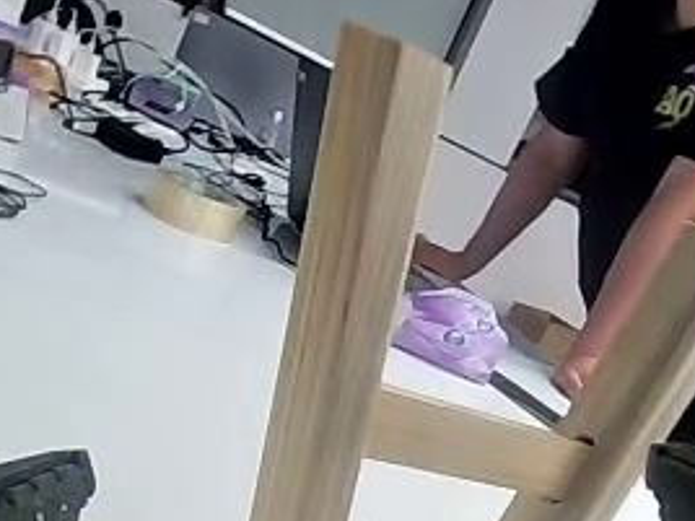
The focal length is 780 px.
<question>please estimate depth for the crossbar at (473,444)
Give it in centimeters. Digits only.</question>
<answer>27.1</answer>
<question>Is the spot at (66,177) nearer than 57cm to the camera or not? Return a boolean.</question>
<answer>false</answer>
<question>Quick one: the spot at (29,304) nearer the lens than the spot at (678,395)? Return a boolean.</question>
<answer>false</answer>
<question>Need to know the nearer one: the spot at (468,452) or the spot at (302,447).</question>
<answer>spot at (302,447)</answer>
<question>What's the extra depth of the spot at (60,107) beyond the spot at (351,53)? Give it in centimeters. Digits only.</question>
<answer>98.1</answer>
